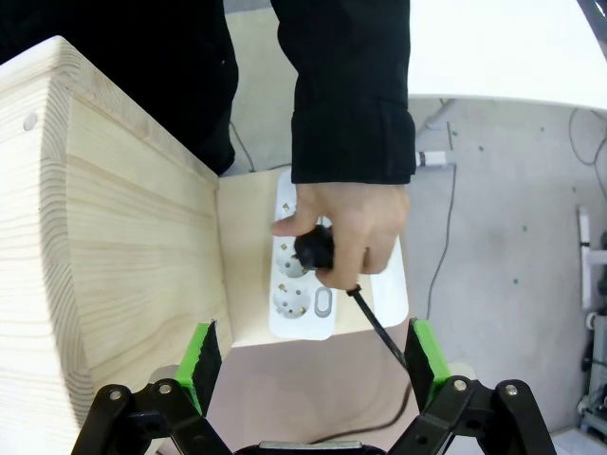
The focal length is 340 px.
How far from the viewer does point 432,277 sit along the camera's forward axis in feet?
4.404

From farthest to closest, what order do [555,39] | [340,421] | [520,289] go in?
[520,289] → [555,39] → [340,421]

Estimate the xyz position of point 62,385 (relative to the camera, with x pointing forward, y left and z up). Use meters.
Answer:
(0.096, 0.090, -0.056)

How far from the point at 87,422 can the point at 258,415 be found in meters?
0.408

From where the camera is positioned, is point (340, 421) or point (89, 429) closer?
point (89, 429)

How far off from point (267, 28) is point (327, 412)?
5.123ft

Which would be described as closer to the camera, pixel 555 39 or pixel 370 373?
pixel 370 373

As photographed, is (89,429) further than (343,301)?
No

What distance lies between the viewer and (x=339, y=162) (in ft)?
0.726

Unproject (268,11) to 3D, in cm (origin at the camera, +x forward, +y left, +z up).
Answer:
(140.8, 16.9, 107.1)

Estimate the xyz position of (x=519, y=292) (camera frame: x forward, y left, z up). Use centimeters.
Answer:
(133.9, -98.0, -26.4)

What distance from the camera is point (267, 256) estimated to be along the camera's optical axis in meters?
0.387

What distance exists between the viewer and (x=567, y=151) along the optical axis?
1.381 metres

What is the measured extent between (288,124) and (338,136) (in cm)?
122.3

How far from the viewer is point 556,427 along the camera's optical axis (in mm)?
1301

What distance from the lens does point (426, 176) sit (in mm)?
1367

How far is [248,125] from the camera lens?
4.506ft

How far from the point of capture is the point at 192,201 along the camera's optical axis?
29.7 cm

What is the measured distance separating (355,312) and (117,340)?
286mm

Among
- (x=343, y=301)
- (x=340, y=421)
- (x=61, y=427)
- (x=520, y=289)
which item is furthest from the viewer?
(x=520, y=289)

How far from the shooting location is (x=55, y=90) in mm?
106

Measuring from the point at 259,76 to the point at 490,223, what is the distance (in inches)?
47.22

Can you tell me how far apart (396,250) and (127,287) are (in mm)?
300
